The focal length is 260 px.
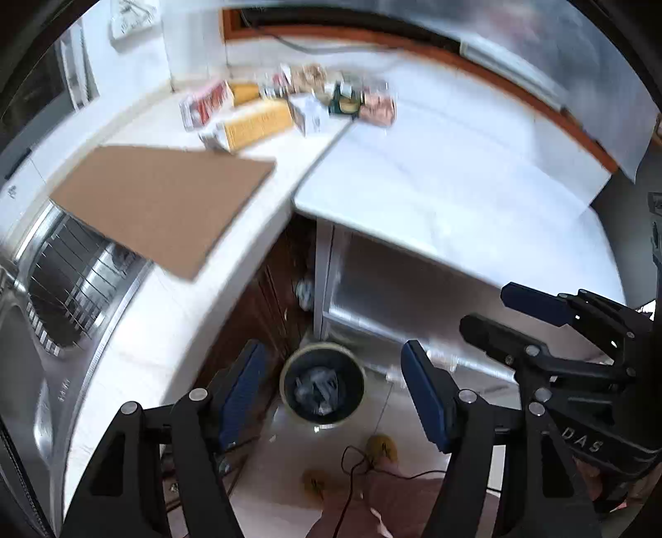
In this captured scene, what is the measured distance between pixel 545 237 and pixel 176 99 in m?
0.81

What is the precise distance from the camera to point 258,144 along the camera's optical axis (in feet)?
0.98

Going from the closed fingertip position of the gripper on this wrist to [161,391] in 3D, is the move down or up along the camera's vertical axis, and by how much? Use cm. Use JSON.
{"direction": "down", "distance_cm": 5.1}

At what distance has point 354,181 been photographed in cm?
27.3

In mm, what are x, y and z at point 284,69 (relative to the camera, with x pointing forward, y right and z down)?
(364, -89, -411)

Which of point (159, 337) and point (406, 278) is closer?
point (159, 337)

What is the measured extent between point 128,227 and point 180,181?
3.25 inches

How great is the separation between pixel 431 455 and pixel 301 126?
107.5 cm

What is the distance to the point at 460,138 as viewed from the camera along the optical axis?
0.37m

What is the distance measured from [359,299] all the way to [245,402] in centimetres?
37.1

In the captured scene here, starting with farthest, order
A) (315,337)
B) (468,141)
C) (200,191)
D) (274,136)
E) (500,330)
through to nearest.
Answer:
(315,337), (468,141), (274,136), (200,191), (500,330)

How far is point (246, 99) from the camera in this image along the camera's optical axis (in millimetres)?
311

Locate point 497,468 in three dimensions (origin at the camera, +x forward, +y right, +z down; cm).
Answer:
(68.7, 72.8, 81.3)

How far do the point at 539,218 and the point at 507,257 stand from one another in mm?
149

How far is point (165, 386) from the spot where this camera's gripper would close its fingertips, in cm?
13.6

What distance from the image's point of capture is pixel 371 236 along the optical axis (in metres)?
0.24

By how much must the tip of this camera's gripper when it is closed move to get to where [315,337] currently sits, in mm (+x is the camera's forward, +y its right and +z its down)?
(574, -40, 125)

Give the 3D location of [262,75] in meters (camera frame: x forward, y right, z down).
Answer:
(0.461, -0.164, -0.502)

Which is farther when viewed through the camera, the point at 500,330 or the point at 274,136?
the point at 274,136

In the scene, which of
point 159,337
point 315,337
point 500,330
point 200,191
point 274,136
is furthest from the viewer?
point 315,337

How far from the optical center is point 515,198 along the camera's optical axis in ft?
0.99

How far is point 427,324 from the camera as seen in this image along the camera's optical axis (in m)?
0.42

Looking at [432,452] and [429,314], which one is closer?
[429,314]

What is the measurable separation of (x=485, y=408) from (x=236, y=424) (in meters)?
0.09

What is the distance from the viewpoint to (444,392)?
0.08 meters

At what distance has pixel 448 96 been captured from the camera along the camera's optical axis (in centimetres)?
37.0

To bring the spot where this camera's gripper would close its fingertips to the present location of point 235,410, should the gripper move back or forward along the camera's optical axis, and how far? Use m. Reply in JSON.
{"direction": "back", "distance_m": 0.052}
